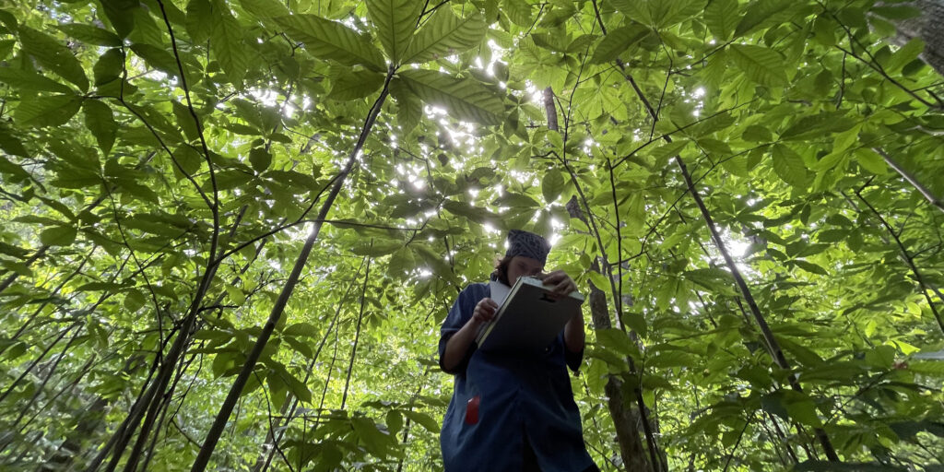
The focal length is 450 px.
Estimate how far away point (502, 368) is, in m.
1.355
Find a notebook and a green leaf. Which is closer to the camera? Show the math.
Notebook: at (525, 317), depth ~ 121.5 cm
Green leaf: at (331, 41), depth ~ 83.3 cm
Depths: 83.3 < 121.5
Answer: green leaf
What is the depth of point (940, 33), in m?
1.634
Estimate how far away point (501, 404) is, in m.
1.280
